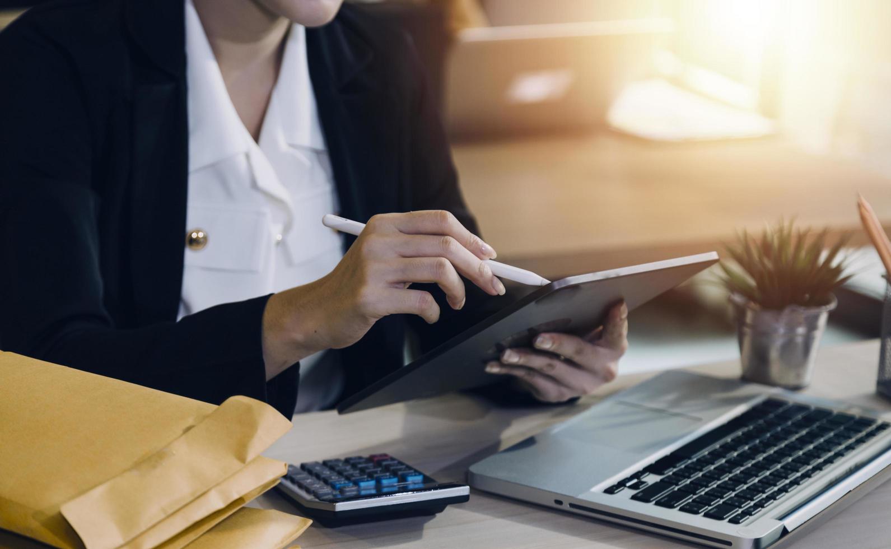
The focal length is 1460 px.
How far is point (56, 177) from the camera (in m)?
1.10
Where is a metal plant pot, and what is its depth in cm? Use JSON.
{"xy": [779, 342], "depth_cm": 109.9}
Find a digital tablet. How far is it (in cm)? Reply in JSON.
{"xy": [524, 326], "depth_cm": 93.3}
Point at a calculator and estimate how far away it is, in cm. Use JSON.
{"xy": [367, 489], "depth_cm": 87.0}
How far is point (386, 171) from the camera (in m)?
1.29
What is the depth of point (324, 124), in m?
1.25
